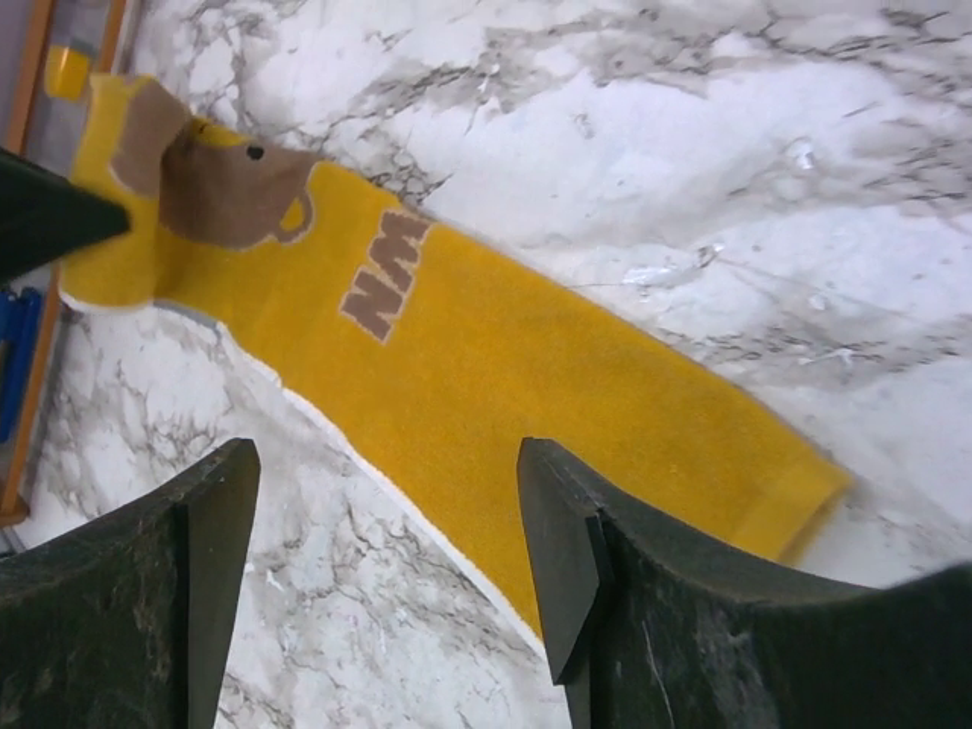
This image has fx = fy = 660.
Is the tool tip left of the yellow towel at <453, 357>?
yes
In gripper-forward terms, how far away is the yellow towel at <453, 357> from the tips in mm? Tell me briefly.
116 mm ahead.
